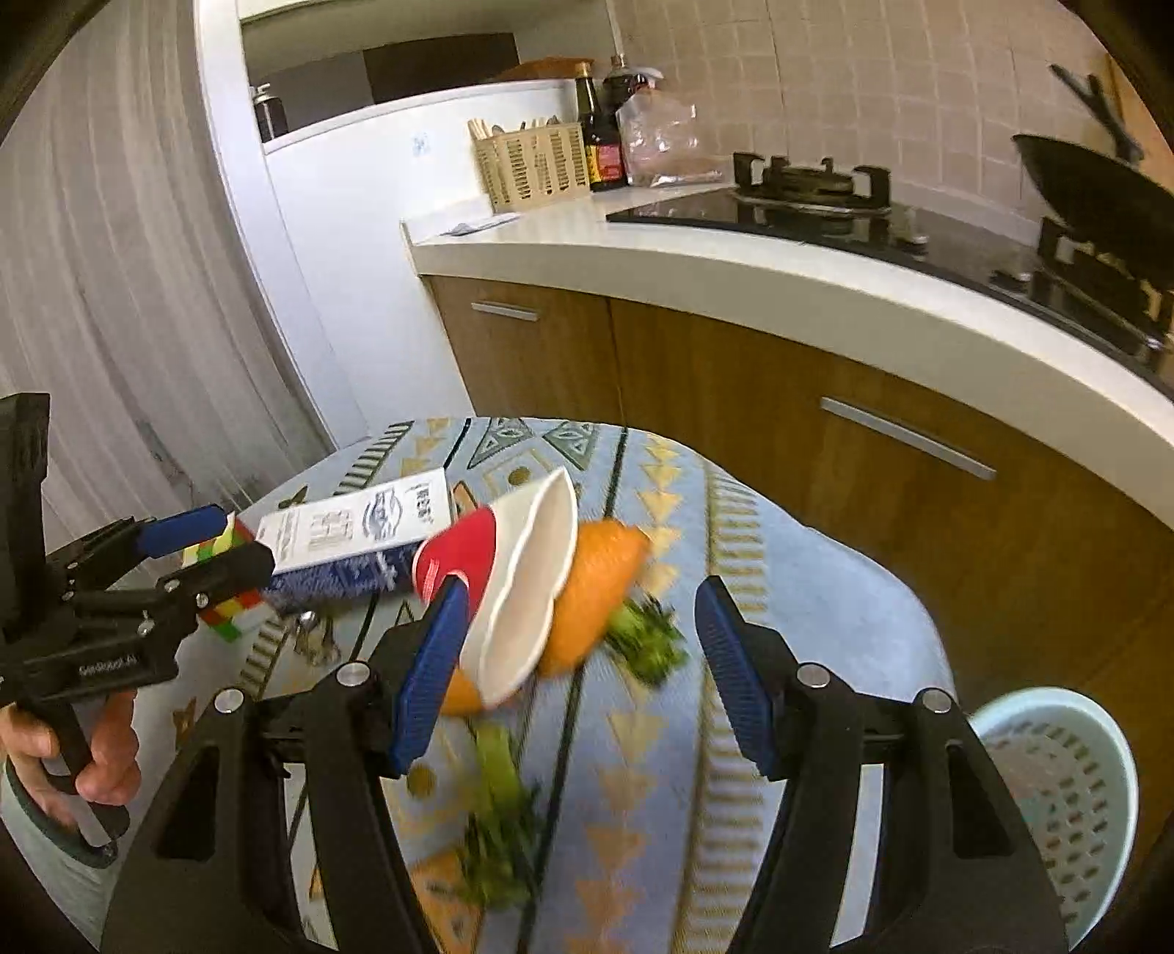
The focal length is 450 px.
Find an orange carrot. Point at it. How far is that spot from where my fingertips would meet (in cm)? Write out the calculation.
Where the fingertips would meet: at (590, 602), depth ≈ 12.9 cm
Orange carrot: at (595, 595), depth ≈ 18.6 cm
Forward = object depth − fingertip depth = 18.6 − 12.9 = 5.7 cm
Right of the fingertips ≈ 0.3 cm
Down from the fingertips ≈ 1.3 cm
Total distance = √(forward² + right² + down²) = √(5.7² + 0.3² + 1.3²) = 5.9 cm
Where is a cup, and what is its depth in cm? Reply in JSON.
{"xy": [514, 573], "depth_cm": 16.4}
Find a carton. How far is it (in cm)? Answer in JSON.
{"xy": [353, 536], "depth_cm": 22.4}
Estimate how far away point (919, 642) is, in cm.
17.1
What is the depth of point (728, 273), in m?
0.292
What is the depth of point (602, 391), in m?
0.510
